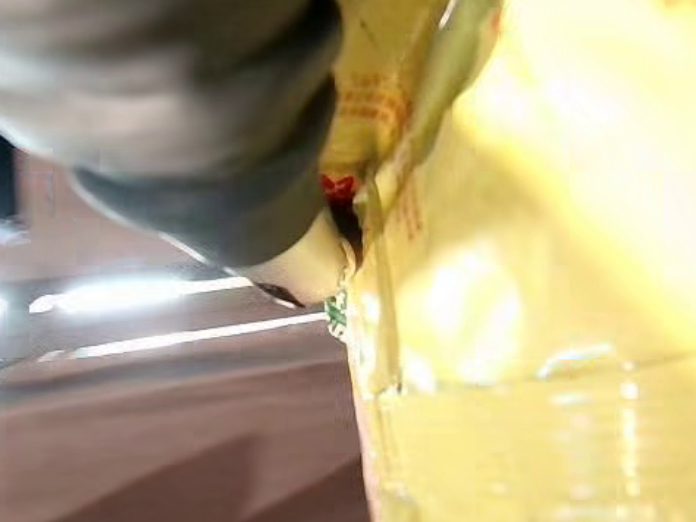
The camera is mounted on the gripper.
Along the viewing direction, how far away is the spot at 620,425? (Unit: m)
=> 0.093 m
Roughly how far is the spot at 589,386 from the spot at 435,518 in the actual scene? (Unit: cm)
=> 5.9 cm
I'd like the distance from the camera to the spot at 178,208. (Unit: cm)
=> 10.0 cm
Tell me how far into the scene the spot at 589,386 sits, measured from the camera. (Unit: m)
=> 0.098 m
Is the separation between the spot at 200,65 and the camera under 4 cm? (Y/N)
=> N
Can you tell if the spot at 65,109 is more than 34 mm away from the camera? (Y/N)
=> Y
